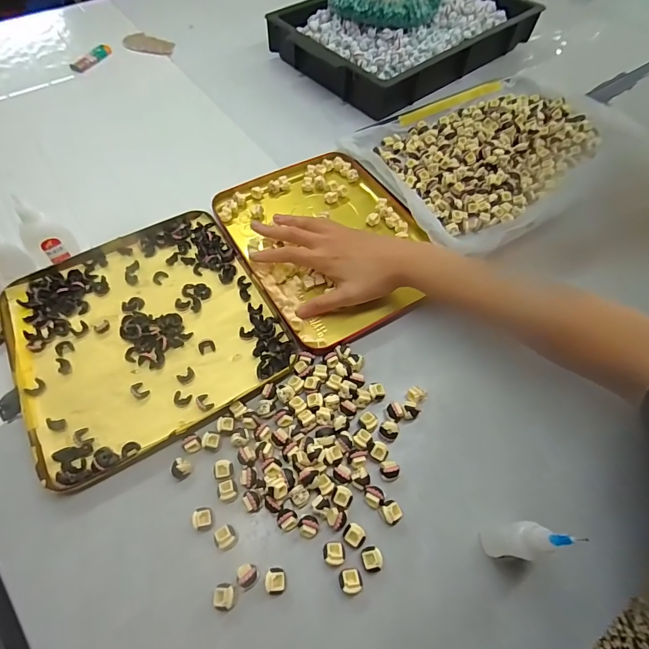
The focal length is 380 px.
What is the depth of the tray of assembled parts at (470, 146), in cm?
51.5
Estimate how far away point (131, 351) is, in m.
0.38
